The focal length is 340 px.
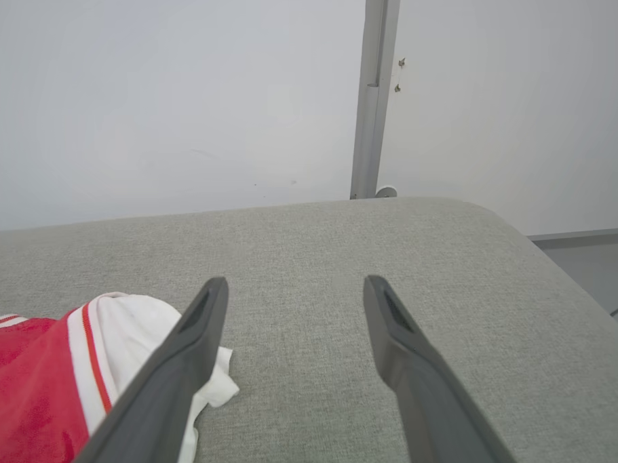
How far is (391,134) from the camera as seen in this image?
0.573 meters

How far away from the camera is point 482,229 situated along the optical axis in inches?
14.57

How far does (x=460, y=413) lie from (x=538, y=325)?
0.247 meters

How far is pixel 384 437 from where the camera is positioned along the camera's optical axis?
0.618 feet

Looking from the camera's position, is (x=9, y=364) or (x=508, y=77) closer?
(x=9, y=364)

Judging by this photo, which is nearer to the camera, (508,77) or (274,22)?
(274,22)

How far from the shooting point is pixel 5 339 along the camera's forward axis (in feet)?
0.642

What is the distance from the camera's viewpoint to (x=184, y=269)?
0.960 ft

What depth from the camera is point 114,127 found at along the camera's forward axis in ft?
1.479

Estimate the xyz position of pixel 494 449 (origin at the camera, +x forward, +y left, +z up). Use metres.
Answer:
(0.057, -0.031, -0.037)

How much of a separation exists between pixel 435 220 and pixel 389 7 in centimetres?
30.8

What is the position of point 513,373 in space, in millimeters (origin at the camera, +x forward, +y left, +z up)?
(224, -133, -93)

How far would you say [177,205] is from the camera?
1.773 feet

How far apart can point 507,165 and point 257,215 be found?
515mm

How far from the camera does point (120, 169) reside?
1.598ft

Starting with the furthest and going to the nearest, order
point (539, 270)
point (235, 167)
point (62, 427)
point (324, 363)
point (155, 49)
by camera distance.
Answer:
point (235, 167) → point (155, 49) → point (539, 270) → point (324, 363) → point (62, 427)

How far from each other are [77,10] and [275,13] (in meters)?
0.236
